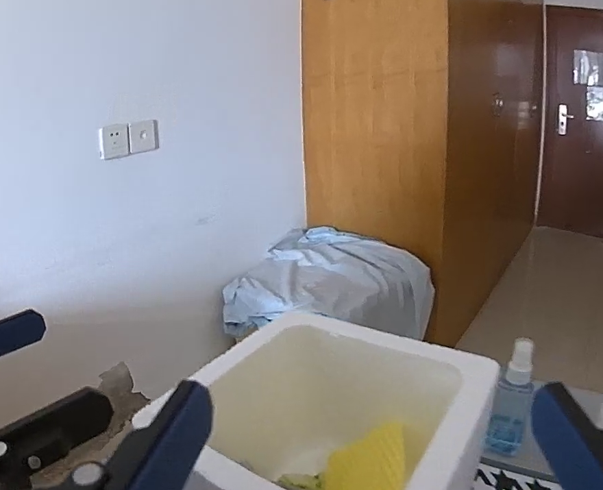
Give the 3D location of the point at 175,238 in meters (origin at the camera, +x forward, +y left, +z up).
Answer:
(1.255, 0.389, 0.024)

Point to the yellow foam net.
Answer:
[367, 471]

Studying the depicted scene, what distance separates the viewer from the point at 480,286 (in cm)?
198.6

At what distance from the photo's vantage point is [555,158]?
3.112 m

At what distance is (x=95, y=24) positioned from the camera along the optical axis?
0.896m

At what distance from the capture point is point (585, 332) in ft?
5.704

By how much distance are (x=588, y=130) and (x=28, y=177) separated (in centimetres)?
374.1

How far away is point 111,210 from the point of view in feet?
3.491

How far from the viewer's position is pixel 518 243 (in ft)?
9.167

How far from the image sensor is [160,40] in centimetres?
106.3

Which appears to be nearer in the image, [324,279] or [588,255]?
[324,279]

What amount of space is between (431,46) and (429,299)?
0.871 m

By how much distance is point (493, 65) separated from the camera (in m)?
1.630

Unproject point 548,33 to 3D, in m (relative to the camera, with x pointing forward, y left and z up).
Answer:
(2.816, -2.023, 1.874)

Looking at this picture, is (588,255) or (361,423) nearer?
(361,423)

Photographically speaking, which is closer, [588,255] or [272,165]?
[272,165]

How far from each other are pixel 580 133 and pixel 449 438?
12.101ft

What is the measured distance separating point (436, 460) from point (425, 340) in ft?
4.672
